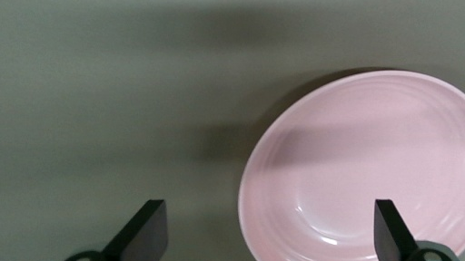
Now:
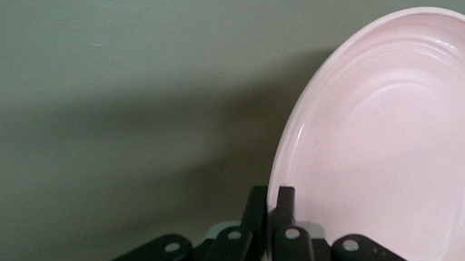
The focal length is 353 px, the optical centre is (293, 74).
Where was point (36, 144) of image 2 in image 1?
[222, 62]
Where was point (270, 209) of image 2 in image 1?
on the gripper
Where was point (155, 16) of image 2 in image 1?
out of view
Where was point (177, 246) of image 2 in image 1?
on the gripper
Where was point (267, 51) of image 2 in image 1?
out of view
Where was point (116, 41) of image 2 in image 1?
out of view
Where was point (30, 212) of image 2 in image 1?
[211, 123]
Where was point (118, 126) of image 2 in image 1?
[295, 55]
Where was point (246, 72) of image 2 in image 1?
[429, 16]
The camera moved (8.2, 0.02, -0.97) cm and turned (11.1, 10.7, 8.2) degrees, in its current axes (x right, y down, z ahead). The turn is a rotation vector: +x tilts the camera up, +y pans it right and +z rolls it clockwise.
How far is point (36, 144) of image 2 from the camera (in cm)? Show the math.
Match in image 1: (222, 62)
Lens distortion: small
Without the rotation = (222, 62) rotated by (-11.1, -10.7, -8.2) degrees = (152, 148)
Shift in x = 152 − 36 = 116 px
Pixels from centre = 152 − 293 = -141 px
Depth = (focal length × move right − pixels from centre × move ahead) / shift = (353 × 8.2 − (-141) × (-0.97)) / 116 = (2894.6 − 136.77) / 116 = 2757.83 / 116 = 23.8 cm
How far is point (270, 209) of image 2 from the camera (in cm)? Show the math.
Match in image 1: it moves with the camera, so can't triangulate
Estimated depth ≈ 14.5 cm
